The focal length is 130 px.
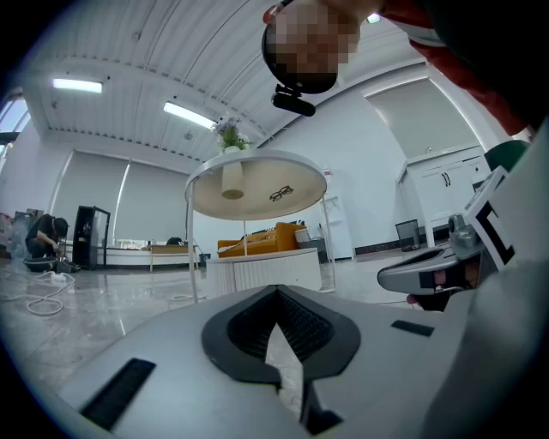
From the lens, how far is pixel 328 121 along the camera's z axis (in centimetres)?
185.0

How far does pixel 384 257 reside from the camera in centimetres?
92.4

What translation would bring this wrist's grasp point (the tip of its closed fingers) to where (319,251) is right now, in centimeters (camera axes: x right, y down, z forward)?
(47.4, 29.1, 122.9)

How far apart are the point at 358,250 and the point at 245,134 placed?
3.17m

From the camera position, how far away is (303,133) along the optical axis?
7.138ft

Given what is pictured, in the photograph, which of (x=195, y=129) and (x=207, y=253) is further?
(x=207, y=253)

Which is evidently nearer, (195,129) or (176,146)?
(195,129)

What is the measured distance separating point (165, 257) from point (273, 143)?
11.323 ft

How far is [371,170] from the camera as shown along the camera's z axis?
56.59 inches

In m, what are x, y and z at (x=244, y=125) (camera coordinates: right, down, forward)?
(-0.595, -1.883, 2.222)

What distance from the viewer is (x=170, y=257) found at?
2.33 meters

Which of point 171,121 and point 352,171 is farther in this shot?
point 171,121

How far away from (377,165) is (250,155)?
1887mm

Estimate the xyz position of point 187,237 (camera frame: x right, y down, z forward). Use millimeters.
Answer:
(-2195, 455, 2895)

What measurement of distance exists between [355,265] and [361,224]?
0.80 metres

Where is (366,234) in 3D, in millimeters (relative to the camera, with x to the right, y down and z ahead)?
(1168, 186, 1448)

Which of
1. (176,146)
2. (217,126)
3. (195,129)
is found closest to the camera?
(217,126)

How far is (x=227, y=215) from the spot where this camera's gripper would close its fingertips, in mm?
633

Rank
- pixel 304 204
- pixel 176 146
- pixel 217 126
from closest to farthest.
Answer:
pixel 217 126
pixel 304 204
pixel 176 146

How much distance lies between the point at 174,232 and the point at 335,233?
11.071 feet

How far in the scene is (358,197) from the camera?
1.54 metres

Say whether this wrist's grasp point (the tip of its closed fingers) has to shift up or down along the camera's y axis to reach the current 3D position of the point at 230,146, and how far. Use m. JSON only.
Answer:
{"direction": "up", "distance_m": 0.388}

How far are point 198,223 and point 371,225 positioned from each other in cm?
356.2

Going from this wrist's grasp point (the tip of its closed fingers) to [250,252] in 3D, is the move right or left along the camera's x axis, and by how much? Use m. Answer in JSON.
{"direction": "left", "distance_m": 0.350}

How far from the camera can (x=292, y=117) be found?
2167 mm

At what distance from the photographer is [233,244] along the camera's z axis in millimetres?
2592

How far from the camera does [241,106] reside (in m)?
1.97
